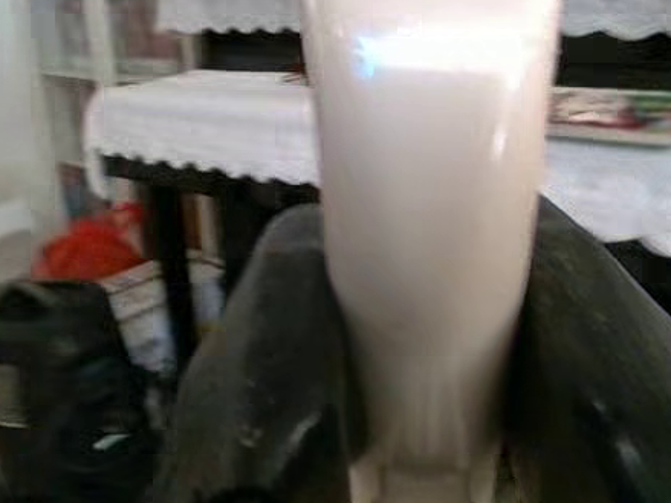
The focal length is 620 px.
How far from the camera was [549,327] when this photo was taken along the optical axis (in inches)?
2.38

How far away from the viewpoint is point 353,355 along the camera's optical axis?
66 mm

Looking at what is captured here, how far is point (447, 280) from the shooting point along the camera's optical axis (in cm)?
5.8

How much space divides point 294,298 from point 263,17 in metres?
1.111

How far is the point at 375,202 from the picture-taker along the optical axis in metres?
0.057

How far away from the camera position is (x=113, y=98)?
0.986 meters

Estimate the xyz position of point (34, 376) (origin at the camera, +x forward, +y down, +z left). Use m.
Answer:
(0.926, 0.187, 0.451)

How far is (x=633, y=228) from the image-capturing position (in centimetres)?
59.9

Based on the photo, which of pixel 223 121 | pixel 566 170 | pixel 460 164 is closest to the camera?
pixel 460 164

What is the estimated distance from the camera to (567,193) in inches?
24.63

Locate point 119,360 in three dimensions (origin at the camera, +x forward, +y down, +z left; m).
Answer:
(0.995, 0.173, 0.346)

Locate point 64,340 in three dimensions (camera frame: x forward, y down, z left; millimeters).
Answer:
(949, 135, 416)

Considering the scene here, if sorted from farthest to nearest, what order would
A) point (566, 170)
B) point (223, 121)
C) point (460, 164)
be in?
point (223, 121) → point (566, 170) → point (460, 164)

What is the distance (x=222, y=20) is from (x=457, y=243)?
1.172 m

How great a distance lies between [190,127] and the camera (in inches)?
35.62

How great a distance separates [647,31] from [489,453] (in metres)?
0.854

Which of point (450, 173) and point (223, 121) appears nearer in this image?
point (450, 173)

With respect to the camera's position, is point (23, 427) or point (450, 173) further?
point (23, 427)

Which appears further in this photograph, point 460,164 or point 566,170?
point 566,170

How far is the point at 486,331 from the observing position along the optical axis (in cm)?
6.2

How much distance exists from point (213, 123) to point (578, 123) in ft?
1.638

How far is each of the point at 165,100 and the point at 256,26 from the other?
26.9cm
